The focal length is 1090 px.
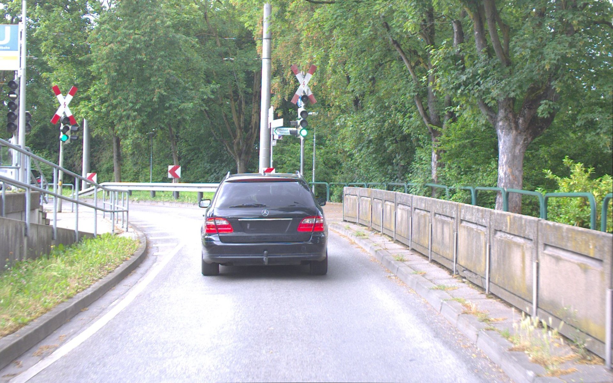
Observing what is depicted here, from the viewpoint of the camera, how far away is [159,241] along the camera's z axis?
74.2 feet

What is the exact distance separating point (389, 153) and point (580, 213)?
18670 millimetres

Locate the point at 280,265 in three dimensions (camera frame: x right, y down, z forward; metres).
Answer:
(-0.31, 1.01, 14.34)

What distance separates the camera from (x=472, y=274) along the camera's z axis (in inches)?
514

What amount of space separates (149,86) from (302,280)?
33782 mm

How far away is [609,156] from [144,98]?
26428 mm

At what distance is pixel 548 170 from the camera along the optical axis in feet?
83.1

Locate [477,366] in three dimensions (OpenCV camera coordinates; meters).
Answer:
(1.36, 1.39, 8.58)

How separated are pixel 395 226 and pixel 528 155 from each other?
158 inches

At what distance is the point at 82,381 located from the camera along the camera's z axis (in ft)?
25.5

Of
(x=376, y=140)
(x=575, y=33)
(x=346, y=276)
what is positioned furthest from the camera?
(x=376, y=140)

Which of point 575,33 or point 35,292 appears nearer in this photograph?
point 35,292

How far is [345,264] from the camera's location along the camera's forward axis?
56.5ft

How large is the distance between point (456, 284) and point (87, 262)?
5249 mm

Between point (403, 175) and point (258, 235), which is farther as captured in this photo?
point (403, 175)

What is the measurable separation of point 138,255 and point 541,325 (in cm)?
898

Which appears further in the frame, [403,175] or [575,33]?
[403,175]

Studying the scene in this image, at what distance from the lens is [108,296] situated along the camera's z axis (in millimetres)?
12742

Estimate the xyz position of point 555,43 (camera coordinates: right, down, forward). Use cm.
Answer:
(475, -271, 2073)

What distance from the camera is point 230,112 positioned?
6296cm

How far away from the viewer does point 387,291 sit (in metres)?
13.5

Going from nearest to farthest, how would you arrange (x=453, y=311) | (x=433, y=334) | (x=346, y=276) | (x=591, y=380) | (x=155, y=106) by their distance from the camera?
1. (x=591, y=380)
2. (x=433, y=334)
3. (x=453, y=311)
4. (x=346, y=276)
5. (x=155, y=106)

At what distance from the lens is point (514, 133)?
23.6m
